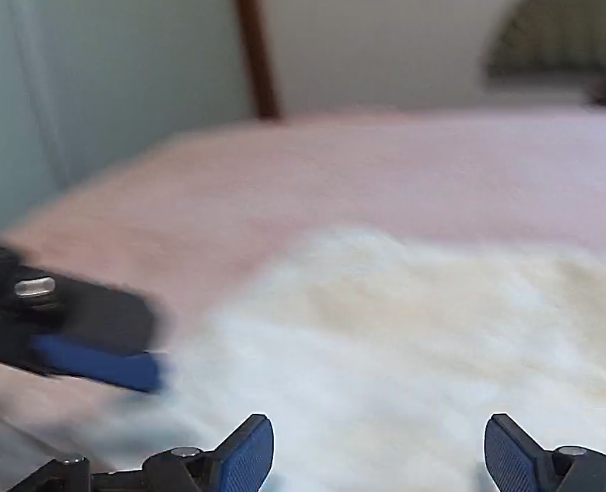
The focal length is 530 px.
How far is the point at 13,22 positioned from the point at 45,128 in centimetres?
26.2

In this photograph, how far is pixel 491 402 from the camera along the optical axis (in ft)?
0.67

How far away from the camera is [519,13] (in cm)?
128.2

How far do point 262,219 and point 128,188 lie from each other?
31.6 centimetres

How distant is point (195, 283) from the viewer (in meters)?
0.44

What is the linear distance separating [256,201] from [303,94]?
4.139 ft

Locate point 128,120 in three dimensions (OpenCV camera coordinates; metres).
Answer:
(-0.465, -0.336, 1.327)

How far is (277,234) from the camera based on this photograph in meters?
0.50

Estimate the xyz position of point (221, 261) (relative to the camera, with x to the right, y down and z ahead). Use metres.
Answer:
(-0.072, 0.013, 0.464)

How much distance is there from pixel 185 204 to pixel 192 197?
0.091ft

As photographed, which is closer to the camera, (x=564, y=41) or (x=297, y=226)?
(x=297, y=226)

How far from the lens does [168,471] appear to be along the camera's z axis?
0.09m

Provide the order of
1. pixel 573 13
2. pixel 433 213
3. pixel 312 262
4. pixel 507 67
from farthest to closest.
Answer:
pixel 507 67, pixel 573 13, pixel 433 213, pixel 312 262

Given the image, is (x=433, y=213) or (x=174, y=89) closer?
(x=433, y=213)

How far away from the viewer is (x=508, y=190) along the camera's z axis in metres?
0.50

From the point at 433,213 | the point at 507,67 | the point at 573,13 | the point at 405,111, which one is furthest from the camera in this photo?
the point at 405,111

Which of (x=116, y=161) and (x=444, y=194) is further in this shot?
(x=116, y=161)

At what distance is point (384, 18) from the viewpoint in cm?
152.0

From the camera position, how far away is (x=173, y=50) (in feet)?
4.77

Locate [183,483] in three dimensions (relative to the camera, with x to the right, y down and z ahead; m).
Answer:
(-0.022, 0.040, 0.083)

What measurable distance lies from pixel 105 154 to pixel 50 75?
0.26 meters

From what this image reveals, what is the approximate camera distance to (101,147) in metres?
1.25

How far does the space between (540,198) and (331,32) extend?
1.33 meters
